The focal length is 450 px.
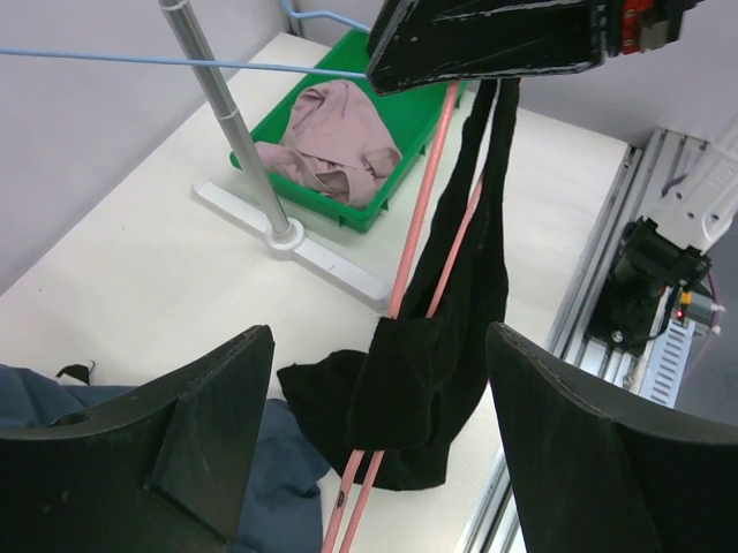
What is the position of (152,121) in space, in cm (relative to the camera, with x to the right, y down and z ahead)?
(-37.9, -26.6, 76.2)

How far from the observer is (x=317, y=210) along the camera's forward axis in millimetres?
678

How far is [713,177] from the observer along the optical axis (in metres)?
0.395

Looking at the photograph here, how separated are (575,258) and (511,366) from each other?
0.565 meters

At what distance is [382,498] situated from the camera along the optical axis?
0.495 meters

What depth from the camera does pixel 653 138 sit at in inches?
28.56

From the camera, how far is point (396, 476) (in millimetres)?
468

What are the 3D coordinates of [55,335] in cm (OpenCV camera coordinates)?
(-44.1, 8.1, 61.6)

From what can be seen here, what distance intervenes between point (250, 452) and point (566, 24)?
0.528 feet

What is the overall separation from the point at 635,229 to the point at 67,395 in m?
0.650

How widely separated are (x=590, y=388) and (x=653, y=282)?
1.726 ft

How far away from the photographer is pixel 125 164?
0.749 metres

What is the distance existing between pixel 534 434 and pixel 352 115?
714mm

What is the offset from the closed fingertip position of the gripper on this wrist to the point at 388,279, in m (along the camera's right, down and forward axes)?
(0.017, -0.016, 0.480)

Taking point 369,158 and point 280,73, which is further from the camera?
point 280,73

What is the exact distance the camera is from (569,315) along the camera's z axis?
1.939 ft

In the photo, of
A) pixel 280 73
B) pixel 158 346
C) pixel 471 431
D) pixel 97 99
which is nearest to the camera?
pixel 471 431

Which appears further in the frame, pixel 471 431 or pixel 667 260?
pixel 471 431

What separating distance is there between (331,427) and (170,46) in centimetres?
66.1

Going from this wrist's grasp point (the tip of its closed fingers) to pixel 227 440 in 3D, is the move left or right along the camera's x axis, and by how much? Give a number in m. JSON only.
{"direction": "left", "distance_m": 0.036}

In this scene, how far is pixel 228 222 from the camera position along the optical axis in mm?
693

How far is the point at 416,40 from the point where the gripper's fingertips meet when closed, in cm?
10.1

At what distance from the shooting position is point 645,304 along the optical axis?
1.856 feet

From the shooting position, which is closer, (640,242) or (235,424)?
(235,424)

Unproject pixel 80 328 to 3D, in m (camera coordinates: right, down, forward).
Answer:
(-0.409, 0.072, 0.619)

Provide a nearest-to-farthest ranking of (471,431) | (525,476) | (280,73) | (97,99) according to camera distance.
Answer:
1. (525,476)
2. (471,431)
3. (97,99)
4. (280,73)

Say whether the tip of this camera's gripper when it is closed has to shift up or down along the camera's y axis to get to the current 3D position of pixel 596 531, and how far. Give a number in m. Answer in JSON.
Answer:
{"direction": "down", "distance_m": 0.024}
